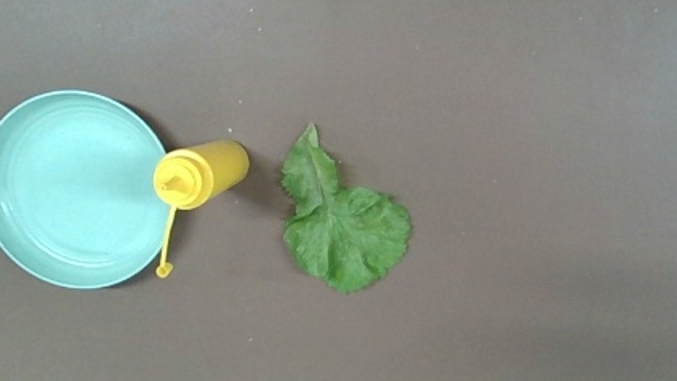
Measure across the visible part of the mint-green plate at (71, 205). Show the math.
True size ≈ 19.8 cm
Edges: (72, 90), (72, 287)
Size in pixels = 287 − 90 = 197 px
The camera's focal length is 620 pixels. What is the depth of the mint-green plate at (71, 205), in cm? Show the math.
Distance from the camera = focal length × true size ÷ size in pixels = 620 × 19.8 ÷ 197 = 62.3 cm
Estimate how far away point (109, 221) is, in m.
0.631
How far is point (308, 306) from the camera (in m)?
0.645
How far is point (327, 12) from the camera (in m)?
0.603
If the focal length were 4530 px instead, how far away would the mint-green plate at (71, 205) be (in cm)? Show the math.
Distance from the camera = focal length × true size ÷ size in pixels = 4530 × 19.8 ÷ 197 = 455.3 cm
